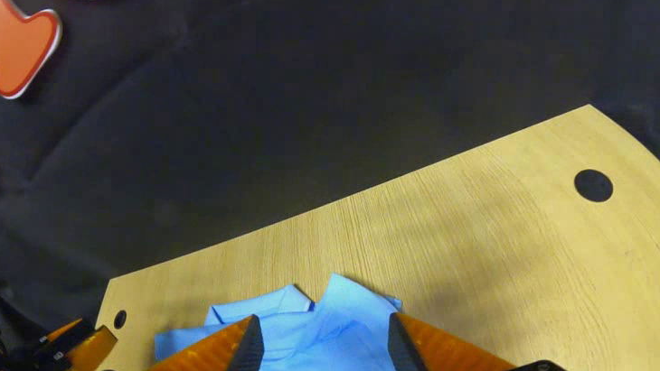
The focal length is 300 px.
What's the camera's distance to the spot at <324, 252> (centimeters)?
35.5

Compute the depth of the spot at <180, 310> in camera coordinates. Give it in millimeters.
377

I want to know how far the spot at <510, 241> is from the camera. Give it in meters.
0.250

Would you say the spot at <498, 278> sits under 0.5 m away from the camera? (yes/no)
yes

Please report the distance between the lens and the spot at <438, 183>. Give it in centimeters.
35.2

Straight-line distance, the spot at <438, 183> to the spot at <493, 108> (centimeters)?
12.9

